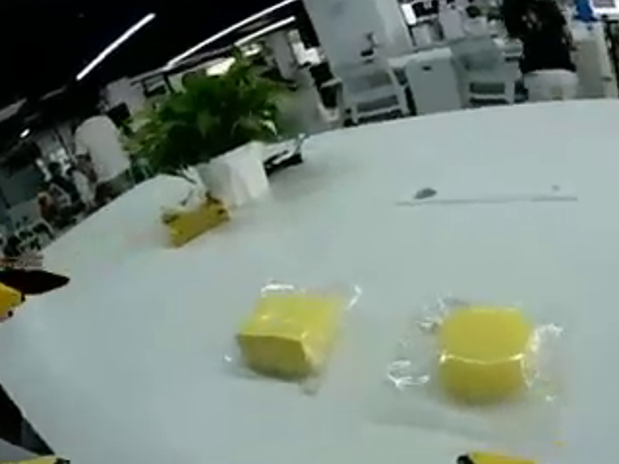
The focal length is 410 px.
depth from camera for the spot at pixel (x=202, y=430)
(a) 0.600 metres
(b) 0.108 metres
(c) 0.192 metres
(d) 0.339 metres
d
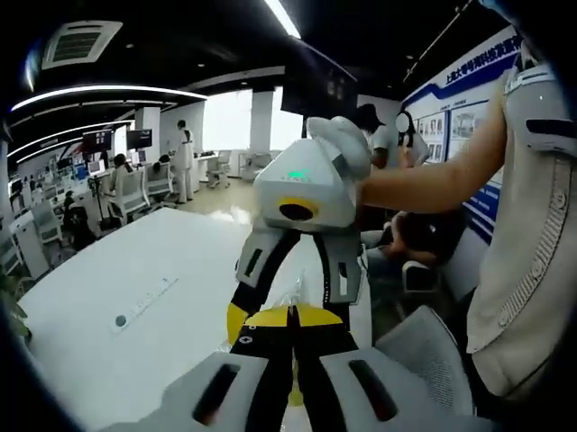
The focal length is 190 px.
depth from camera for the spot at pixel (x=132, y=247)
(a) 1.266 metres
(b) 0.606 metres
b
